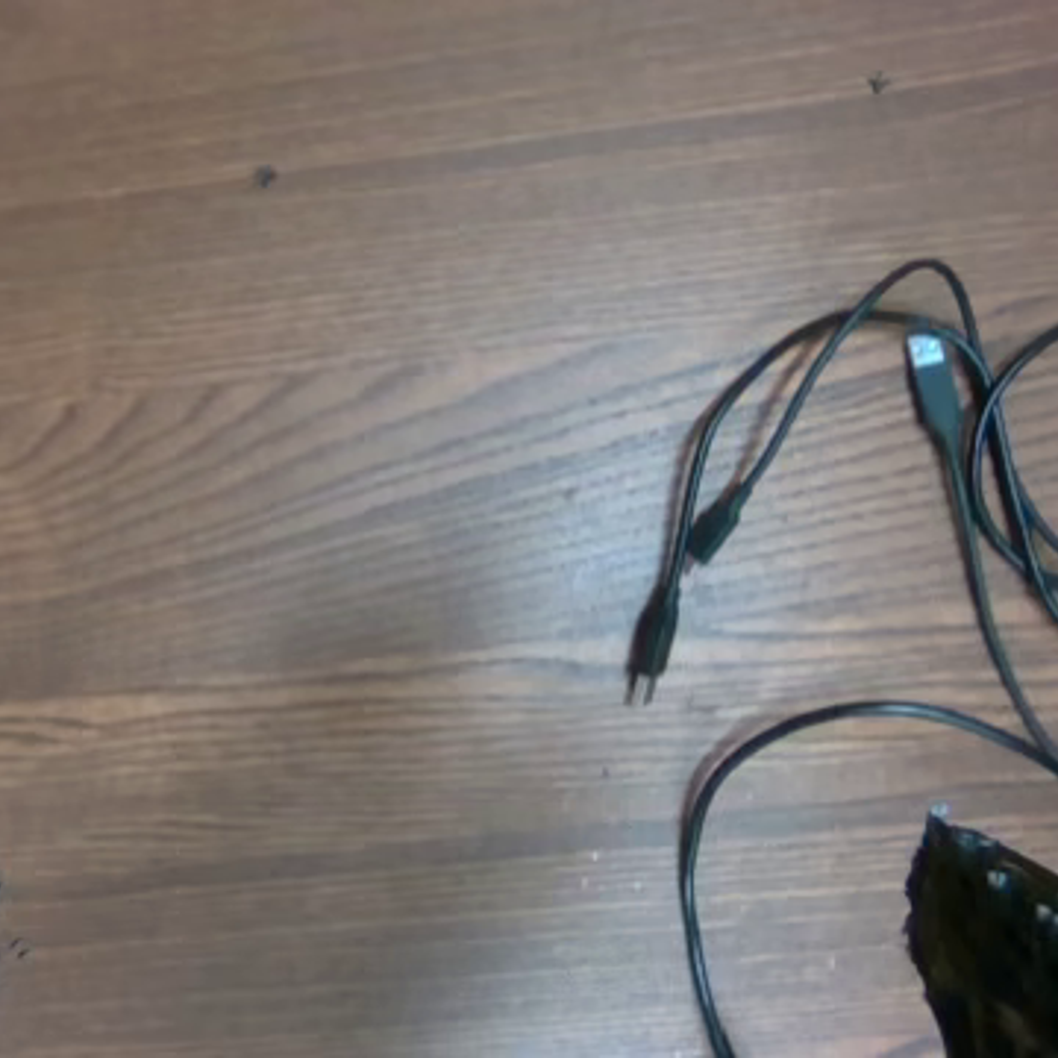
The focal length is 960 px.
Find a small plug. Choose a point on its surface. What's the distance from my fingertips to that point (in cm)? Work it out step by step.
Where the fingertips would meet: pixel (452, 868), depth ≈ 9.5 cm
Small plug: pixel (715, 524), depth ≈ 38.4 cm
Forward = object depth - fingertip depth = 38.4 - 9.5 = 28.9 cm
Right of the fingertips ≈ 10.3 cm
Down from the fingertips ≈ -3.6 cm
Straight-line distance = √(forward² + right² + down²) = √(28.9² + 10.3² + (-3.6)²) = 30.9 cm
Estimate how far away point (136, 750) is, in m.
0.385
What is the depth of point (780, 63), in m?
0.408
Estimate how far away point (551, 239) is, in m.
0.403
